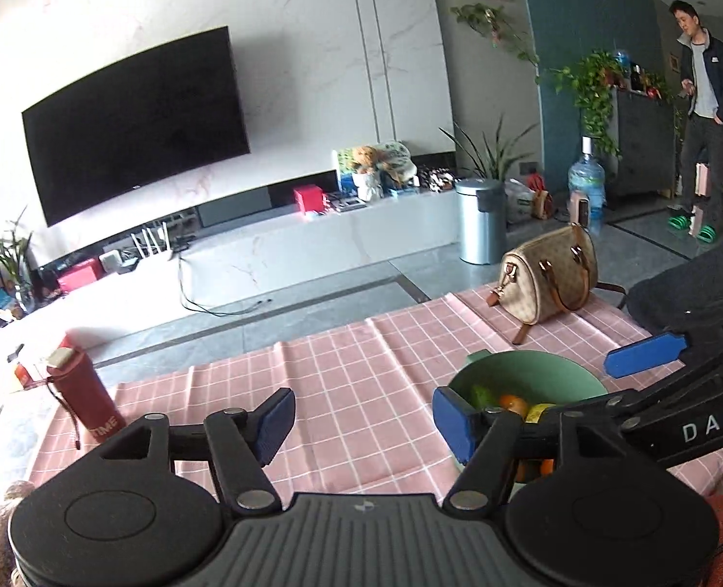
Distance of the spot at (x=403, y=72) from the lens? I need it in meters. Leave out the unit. 1.74
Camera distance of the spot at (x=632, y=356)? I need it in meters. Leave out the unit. 0.16
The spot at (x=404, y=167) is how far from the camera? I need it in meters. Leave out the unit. 1.89
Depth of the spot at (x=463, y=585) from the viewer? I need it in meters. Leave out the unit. 0.04
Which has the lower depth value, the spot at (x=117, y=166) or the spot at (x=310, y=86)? spot at (x=117, y=166)
